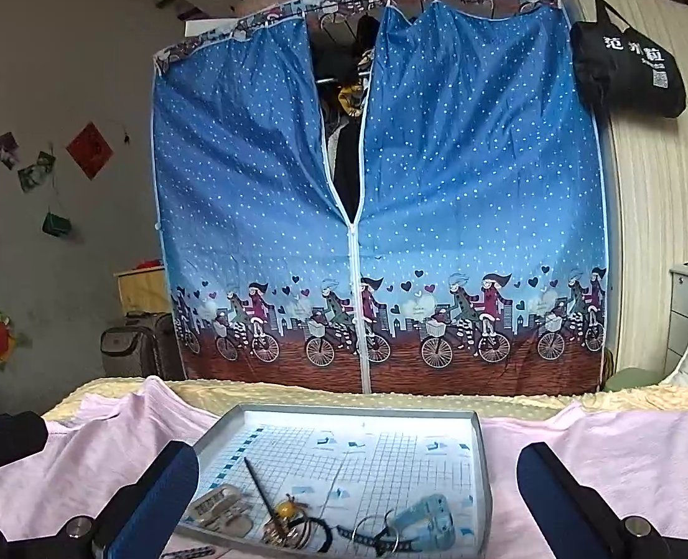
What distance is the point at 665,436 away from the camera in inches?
13.17

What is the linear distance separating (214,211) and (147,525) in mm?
1289

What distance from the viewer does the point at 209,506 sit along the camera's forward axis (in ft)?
1.09

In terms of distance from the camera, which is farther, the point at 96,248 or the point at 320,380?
the point at 96,248

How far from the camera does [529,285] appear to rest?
3.261 ft

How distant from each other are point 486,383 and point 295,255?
2.297ft

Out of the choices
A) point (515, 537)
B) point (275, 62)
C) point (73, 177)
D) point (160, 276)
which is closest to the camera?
point (515, 537)

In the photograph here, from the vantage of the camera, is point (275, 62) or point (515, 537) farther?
point (275, 62)

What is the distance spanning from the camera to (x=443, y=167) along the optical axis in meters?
1.05

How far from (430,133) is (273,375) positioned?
0.92 m

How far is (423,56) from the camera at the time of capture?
100.0 cm

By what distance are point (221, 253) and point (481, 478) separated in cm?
112.0

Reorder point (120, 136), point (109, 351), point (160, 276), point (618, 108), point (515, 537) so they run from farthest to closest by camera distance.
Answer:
point (120, 136) → point (160, 276) → point (109, 351) → point (618, 108) → point (515, 537)

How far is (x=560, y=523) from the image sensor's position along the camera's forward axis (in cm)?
6.7

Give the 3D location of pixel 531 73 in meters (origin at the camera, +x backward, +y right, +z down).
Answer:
(-0.929, 0.542, -0.640)

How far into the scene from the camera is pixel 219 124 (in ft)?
4.06

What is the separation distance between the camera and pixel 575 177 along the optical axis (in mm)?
929

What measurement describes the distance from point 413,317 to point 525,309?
1.077 ft

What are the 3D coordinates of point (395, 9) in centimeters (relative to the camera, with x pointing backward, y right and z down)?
(-104.0, 15.6, -91.3)

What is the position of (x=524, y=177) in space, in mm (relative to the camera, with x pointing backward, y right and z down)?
(-961, 495, -299)

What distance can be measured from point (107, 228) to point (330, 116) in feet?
6.38

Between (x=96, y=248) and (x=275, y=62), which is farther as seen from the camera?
(x=96, y=248)

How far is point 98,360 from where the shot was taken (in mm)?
2130
